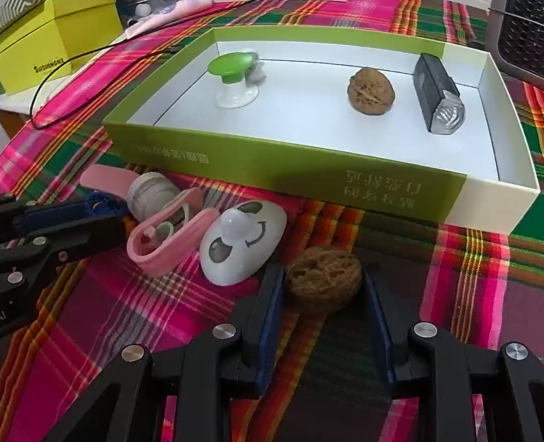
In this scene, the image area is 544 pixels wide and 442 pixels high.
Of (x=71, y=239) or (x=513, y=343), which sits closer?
(x=513, y=343)

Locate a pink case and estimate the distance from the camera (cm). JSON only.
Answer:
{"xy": [172, 232], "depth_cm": 14.0}

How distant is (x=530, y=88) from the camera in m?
0.181

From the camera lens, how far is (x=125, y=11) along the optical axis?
1.605 ft

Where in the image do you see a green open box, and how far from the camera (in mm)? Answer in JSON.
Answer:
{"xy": [272, 169], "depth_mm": 142}

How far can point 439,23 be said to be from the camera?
28.0cm

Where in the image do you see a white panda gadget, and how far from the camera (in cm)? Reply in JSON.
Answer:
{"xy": [242, 242], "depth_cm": 12.1}

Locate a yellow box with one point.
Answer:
[55,34]

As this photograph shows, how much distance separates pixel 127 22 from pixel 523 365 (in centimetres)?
64.5

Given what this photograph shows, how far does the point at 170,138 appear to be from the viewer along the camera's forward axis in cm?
15.2

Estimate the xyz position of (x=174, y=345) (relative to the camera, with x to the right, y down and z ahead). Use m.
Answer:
(-0.043, 0.054, 0.122)

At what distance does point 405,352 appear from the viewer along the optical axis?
70mm

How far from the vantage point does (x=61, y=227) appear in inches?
4.71

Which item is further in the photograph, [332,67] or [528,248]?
[332,67]

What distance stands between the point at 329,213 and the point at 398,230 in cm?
3.4

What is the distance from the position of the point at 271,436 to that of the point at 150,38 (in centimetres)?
45.2

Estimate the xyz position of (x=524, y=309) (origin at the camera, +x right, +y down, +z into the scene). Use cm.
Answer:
(11.0, 4.3, 9.9)

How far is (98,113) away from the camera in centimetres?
25.1

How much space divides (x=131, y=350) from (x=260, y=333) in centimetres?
3.7

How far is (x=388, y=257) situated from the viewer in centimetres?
12.7

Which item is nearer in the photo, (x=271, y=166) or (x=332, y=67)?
(x=271, y=166)
